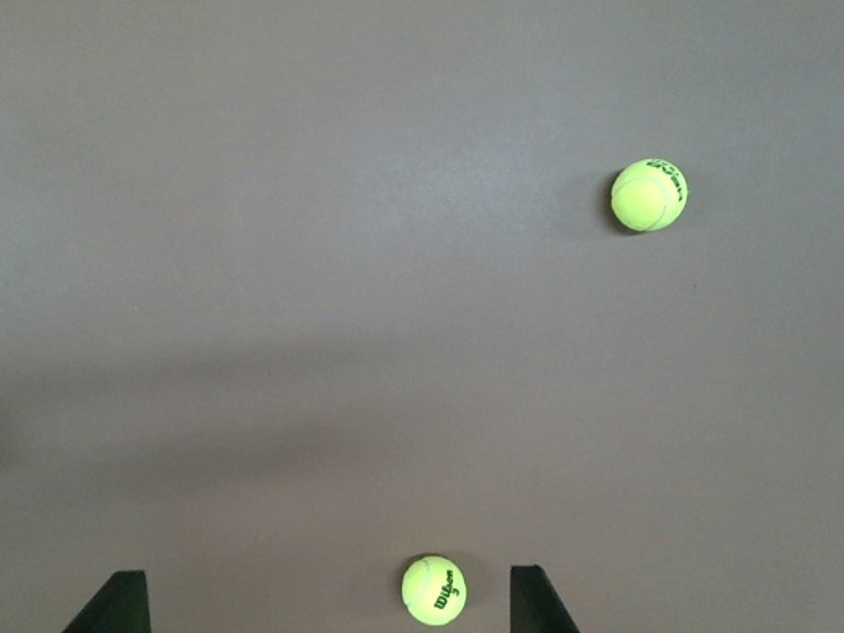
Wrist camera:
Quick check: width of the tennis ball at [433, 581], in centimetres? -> 6.7
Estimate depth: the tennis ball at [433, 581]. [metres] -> 0.634
